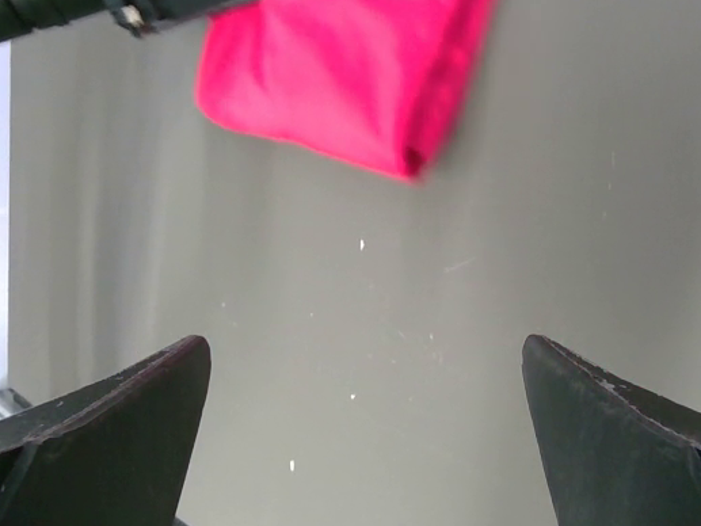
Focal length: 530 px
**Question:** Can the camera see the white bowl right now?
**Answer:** No

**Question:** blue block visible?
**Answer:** No

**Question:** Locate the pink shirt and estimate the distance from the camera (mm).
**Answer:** (350, 46), 319 millimeters

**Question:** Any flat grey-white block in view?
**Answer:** No

